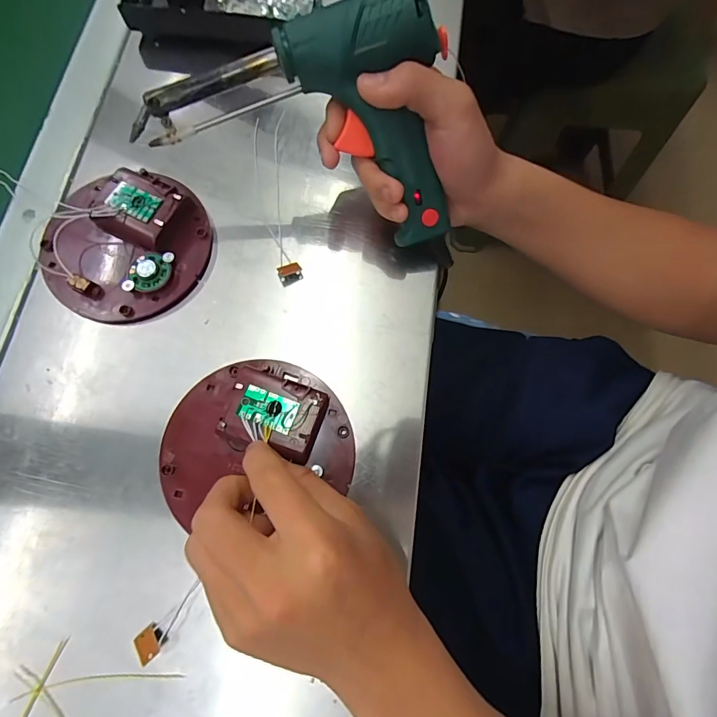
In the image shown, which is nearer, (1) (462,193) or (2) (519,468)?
(1) (462,193)

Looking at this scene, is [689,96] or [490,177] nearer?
[490,177]

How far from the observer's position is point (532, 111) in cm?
77.6

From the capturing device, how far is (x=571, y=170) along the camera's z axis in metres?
1.271

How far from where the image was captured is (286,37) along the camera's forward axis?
227 mm

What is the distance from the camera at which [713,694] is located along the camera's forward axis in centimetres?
20.7

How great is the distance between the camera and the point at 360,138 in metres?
0.259

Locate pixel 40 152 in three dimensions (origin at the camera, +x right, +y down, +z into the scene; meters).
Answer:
(-0.261, -0.169, 0.332)

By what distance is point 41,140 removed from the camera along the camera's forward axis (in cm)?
33.5

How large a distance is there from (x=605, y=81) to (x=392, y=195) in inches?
27.63

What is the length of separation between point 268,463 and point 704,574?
0.246 metres

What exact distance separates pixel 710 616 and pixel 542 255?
0.837 feet

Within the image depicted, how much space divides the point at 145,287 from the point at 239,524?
18.5 centimetres

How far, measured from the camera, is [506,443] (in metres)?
0.395

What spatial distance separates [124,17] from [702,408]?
21.76 inches

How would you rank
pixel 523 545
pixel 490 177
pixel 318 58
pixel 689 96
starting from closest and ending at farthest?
pixel 318 58 → pixel 490 177 → pixel 523 545 → pixel 689 96

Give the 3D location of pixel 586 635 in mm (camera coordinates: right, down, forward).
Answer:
(169, 205, 300)

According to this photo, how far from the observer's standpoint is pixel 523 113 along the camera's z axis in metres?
0.786

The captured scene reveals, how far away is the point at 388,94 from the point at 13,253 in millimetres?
297

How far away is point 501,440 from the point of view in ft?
1.304

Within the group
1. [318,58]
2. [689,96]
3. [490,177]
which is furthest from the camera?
[689,96]

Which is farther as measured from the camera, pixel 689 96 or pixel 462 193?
pixel 689 96

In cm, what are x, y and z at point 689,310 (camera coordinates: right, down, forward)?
(27.1, -3.9, 33.1)
